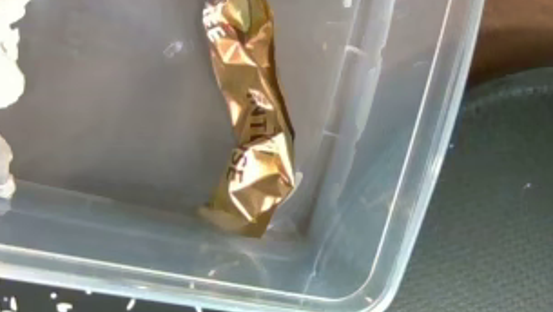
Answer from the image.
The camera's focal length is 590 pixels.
Going by depth from the camera, is point (492, 167) the nearer one relative to point (80, 98)? nope
How far off is point (474, 82) from whoever took this picture? 33.8 cm
Depth order question: does point (124, 171) come after point (176, 274) going away from the camera? yep
Where along the depth axis is point (396, 40), counting from the camera? 28.4 cm
Determine the distance from point (347, 149) to point (80, 98). 13.1 cm
Depth reading at point (347, 149)? 31.3 cm
